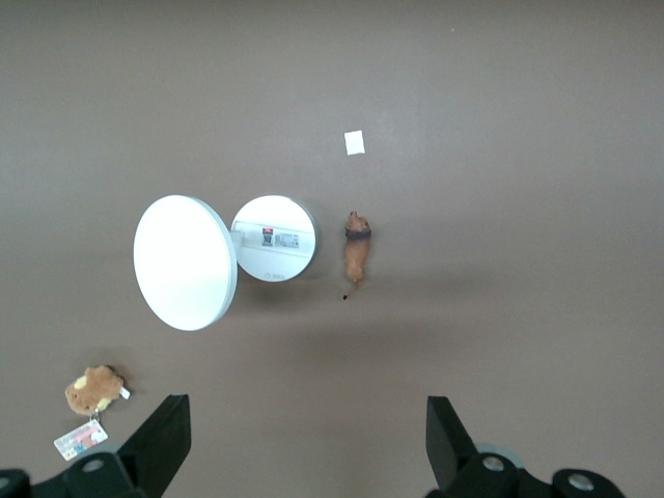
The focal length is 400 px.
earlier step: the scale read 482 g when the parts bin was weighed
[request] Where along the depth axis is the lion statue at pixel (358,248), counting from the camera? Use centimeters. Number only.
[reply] 51.3
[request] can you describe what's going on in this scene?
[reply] a plain greyish-brown surface has a few small things spread out on it, with two gripper fingers showing at the bottom. there's an open round white case with a label inside, a small brown animal figure to its right and a little white square above that. a brown plush toy with a tag sits at the lower left.
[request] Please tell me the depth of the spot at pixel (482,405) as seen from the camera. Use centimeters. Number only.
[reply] 59.1
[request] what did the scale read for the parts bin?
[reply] 482 g
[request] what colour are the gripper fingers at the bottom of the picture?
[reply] the gripper fingers are black.
